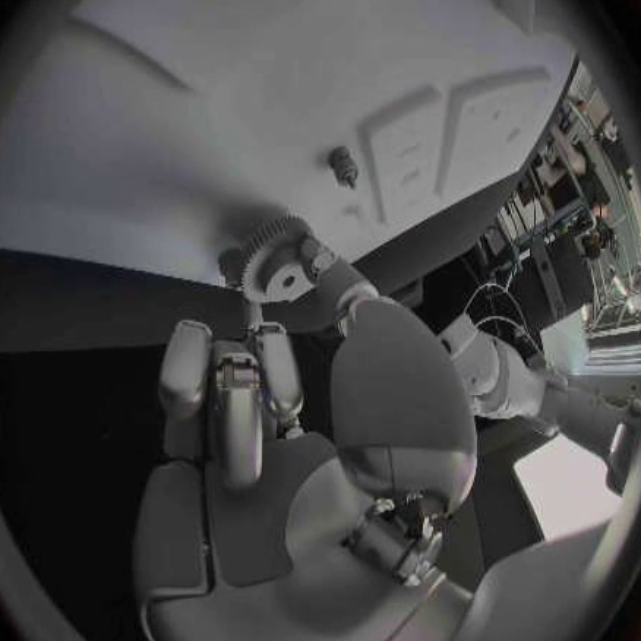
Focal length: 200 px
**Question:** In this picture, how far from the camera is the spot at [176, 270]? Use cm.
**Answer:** 12.7 cm.

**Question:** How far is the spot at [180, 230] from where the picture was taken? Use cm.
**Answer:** That's 9.9 cm.

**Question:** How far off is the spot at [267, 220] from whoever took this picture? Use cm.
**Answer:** It's roughly 12.9 cm from the lens.

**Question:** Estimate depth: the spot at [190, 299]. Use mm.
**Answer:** 183 mm.

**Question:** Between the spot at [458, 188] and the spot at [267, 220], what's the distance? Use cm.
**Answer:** Somewhere around 20.5 cm.

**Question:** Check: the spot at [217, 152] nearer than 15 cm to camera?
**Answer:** yep

